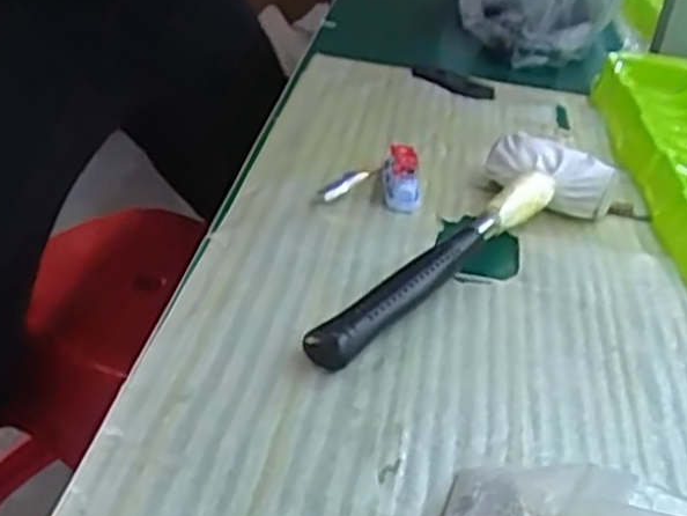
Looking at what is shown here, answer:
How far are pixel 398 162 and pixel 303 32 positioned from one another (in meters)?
1.824

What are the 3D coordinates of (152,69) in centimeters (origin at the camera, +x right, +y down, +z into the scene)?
(-19.2, -18.8, 89.4)

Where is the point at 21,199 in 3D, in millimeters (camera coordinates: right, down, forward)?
(-293, -53, 809)

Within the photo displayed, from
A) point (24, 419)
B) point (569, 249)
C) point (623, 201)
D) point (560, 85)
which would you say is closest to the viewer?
point (569, 249)

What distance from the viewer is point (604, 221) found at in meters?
0.537

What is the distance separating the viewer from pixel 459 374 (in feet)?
1.305

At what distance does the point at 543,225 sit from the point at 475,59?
33.8cm

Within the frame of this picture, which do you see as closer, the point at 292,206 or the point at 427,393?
the point at 427,393

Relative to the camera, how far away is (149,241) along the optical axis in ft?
3.142

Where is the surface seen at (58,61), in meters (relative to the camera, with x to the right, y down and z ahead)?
(-0.241, -0.166, 0.756)

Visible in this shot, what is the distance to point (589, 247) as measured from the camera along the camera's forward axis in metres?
0.498

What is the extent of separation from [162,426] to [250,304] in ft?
0.303

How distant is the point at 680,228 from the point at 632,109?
0.537 ft

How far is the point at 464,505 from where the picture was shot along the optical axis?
31.4 centimetres

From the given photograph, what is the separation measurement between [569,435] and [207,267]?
19.6 cm

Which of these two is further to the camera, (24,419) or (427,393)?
(24,419)

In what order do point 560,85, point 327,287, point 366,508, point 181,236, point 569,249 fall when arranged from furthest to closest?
point 181,236 → point 560,85 → point 569,249 → point 327,287 → point 366,508

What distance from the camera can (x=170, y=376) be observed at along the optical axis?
1.242 feet

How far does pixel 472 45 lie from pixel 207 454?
588 millimetres

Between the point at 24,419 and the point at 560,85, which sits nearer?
the point at 560,85

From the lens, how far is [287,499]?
0.323 meters

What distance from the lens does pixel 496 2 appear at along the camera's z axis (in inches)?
31.21

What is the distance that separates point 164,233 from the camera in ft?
3.175
